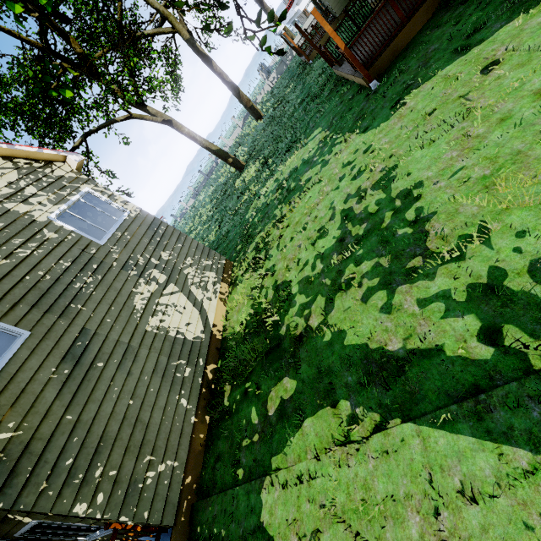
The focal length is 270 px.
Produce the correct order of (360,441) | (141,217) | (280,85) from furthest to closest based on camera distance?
(280,85) > (141,217) > (360,441)

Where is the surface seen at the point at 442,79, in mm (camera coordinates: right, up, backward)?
(3575, 3979, -5621)

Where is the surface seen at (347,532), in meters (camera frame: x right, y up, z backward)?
(0.82, -2.80, -2.89)

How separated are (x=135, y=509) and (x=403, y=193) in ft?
23.6

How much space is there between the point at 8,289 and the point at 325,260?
6508mm

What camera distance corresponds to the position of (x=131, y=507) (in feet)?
15.2

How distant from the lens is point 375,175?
5852 mm

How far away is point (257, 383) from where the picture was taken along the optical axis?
559 cm

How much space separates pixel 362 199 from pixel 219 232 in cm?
1186

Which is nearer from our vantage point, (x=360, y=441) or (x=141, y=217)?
(x=360, y=441)

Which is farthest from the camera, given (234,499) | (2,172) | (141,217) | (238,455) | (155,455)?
(141,217)

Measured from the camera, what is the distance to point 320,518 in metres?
3.18

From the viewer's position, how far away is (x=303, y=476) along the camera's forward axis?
363cm

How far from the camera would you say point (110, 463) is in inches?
190

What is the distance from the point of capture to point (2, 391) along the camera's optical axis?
4.52 metres

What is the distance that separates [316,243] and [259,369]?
3.16m

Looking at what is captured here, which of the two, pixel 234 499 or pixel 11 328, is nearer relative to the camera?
pixel 234 499

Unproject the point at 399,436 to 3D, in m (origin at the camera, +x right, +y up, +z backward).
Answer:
(1.39, -1.80, -2.93)

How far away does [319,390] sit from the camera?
4168mm

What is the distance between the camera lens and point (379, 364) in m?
3.58

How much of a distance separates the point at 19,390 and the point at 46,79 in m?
4.90

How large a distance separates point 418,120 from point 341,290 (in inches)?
156

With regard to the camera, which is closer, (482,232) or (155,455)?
(482,232)
